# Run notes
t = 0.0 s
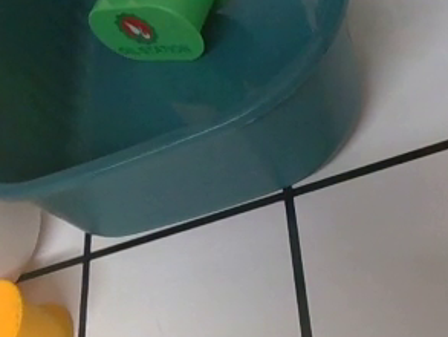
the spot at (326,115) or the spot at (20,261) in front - The spot at (326,115)
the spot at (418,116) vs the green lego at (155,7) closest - The spot at (418,116)
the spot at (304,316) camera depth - 8 inches
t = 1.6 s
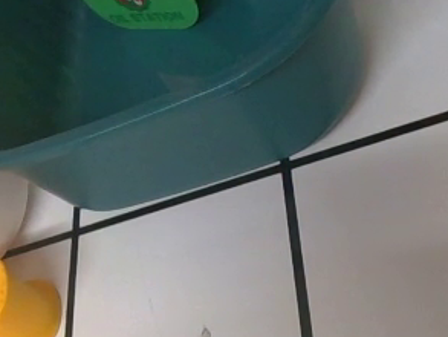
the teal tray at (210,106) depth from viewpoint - 7 inches
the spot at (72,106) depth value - 12 inches
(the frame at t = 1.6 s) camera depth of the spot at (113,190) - 9 inches
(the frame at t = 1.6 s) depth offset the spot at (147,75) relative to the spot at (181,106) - 4 inches
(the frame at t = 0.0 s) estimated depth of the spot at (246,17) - 12 inches
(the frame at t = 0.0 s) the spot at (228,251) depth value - 9 inches
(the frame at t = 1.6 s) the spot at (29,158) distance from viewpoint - 8 inches
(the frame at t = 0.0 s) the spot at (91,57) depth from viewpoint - 13 inches
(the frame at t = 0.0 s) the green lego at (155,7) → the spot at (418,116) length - 5 inches
